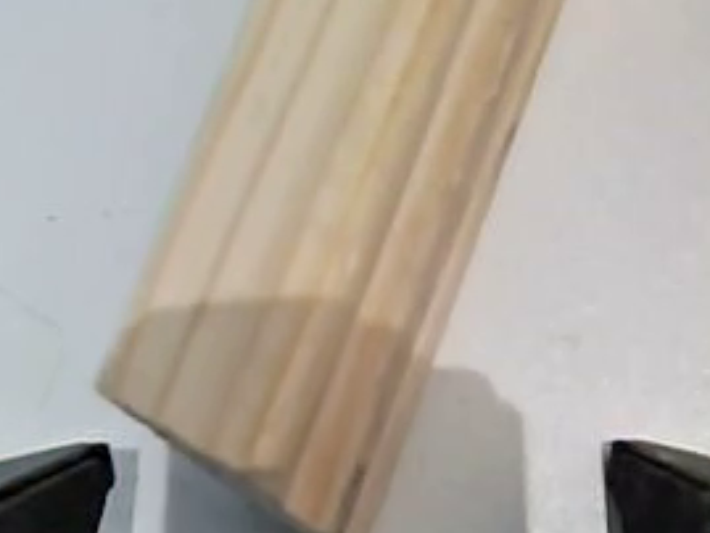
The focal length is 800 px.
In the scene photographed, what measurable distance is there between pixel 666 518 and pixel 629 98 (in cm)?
6.0

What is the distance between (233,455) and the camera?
9.1 centimetres

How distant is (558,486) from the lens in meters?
0.10

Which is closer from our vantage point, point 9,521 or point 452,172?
point 9,521

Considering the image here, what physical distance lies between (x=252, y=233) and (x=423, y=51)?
32 mm

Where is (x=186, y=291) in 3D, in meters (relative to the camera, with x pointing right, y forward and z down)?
(-0.021, 0.100, 0.003)

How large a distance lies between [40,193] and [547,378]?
0.250 ft

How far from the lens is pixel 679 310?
104 mm

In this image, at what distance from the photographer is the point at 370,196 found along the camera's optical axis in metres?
0.10

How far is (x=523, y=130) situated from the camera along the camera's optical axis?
116 millimetres

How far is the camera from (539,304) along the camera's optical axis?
0.11 meters

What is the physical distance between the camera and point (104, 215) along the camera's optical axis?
0.380ft

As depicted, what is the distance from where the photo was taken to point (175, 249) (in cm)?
10.3

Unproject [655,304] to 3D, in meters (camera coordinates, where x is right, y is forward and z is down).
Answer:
(0.039, 0.105, 0.005)

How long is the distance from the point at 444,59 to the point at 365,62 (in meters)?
0.01

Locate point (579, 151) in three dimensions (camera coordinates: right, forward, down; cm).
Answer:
(3.1, 11.4, -1.5)

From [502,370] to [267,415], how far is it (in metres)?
0.03

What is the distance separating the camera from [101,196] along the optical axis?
11.7 cm

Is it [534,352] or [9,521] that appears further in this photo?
[534,352]

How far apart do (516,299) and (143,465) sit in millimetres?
54
